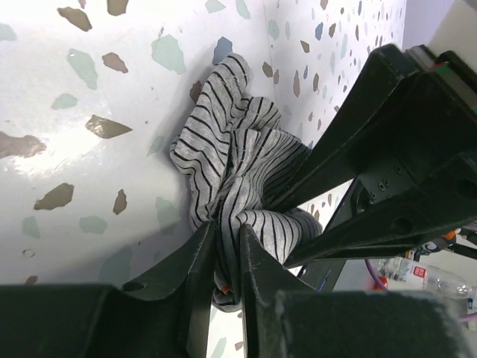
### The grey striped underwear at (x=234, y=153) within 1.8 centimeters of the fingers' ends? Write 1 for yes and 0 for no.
0

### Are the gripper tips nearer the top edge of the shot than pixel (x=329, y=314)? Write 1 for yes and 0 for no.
1

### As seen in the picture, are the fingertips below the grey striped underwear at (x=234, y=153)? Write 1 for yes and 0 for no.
1

